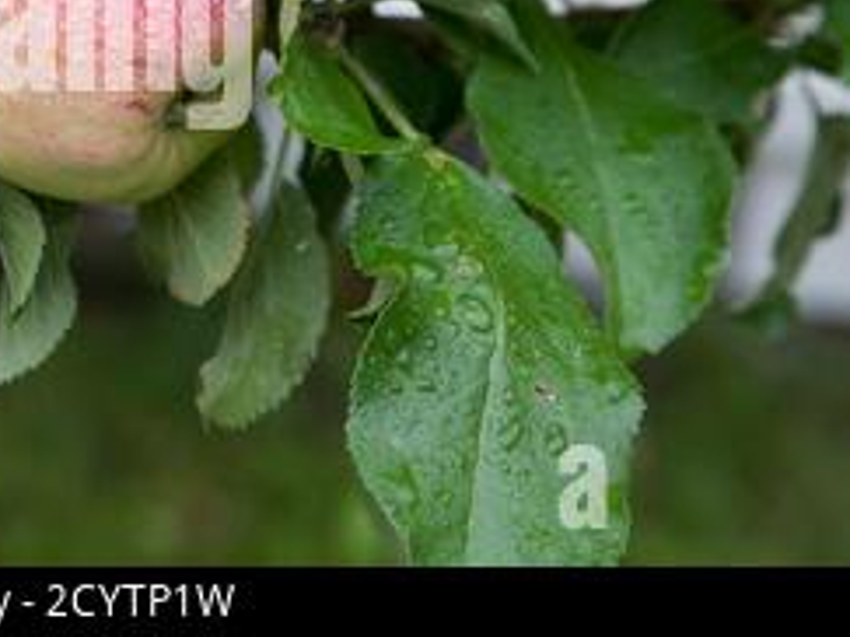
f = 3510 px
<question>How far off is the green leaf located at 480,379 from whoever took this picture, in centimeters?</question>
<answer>The depth is 62.5cm.</answer>
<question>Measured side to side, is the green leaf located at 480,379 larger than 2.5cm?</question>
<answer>Yes</answer>
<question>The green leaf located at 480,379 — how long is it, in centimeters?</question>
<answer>Probably 7.6cm.</answer>
